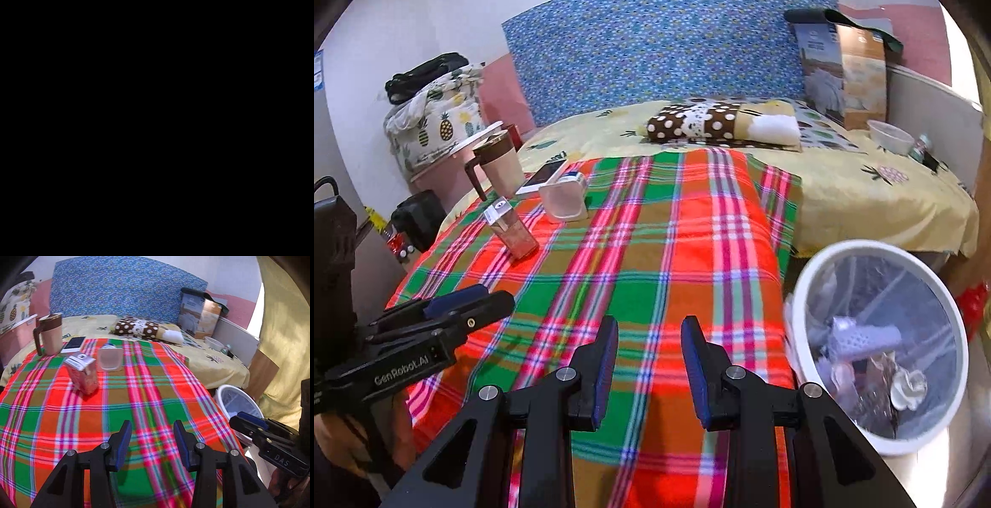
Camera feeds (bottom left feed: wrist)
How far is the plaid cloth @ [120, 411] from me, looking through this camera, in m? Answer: approx. 0.207 m
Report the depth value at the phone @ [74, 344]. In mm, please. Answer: approx. 325 mm
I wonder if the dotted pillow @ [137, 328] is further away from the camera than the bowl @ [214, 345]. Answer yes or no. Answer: no
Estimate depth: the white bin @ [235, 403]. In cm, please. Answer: approx. 41.1 cm
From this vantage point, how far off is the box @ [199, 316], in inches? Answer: approx. 39.1 in
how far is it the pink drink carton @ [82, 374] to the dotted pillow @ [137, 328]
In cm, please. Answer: approx. 64.7 cm
